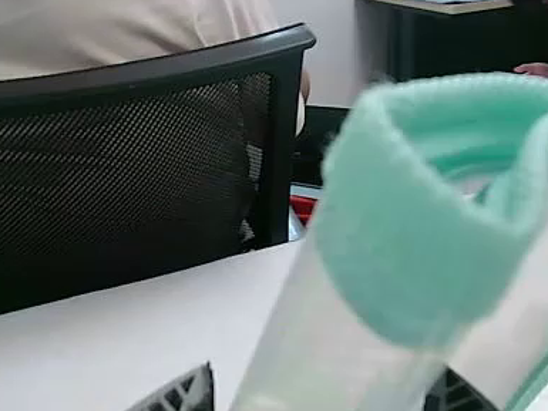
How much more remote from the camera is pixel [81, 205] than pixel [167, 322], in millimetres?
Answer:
98 millimetres more distance.
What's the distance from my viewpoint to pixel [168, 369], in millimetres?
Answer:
Pixel [168, 369] sits about 421 millimetres away.
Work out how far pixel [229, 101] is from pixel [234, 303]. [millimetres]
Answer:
That's roughly 196 millimetres.
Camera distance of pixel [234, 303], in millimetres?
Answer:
Estimated at 493 millimetres.
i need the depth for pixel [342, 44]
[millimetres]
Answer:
About 2603 millimetres.
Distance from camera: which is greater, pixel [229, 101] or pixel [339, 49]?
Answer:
Pixel [339, 49] is the farther one.
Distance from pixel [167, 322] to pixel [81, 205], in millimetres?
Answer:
Around 161 millimetres, point to point.
